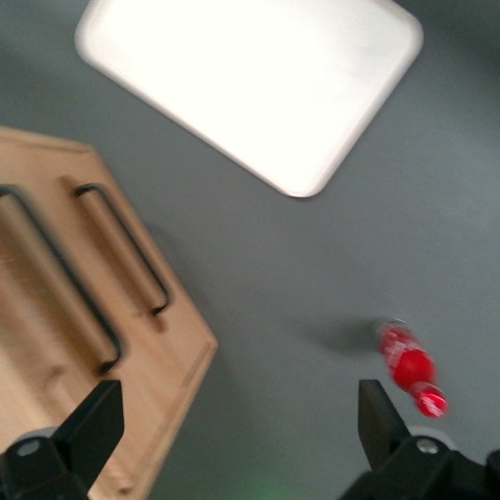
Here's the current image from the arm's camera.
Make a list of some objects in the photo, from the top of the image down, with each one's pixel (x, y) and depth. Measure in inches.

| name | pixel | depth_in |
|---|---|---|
| white rectangular board | [284, 90] | 21.2 |
| red bottle | [408, 364] | 18.8 |

